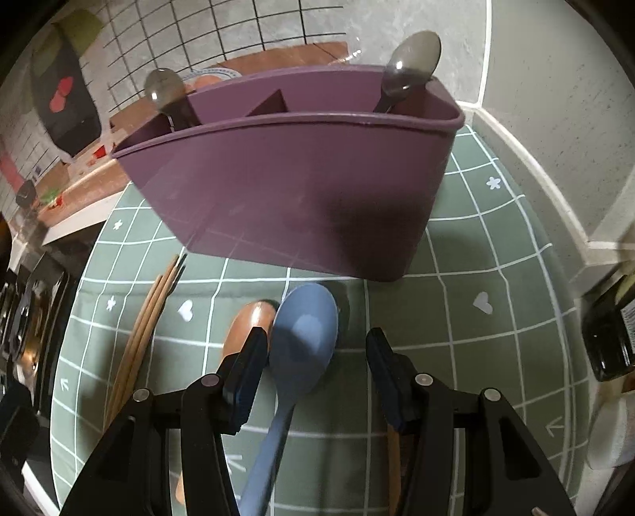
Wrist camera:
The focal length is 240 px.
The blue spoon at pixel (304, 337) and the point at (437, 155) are 10.3 centimeters apart.
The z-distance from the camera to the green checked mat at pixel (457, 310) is 13.1 centimeters.
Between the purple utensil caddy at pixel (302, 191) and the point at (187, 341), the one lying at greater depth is the point at (187, 341).
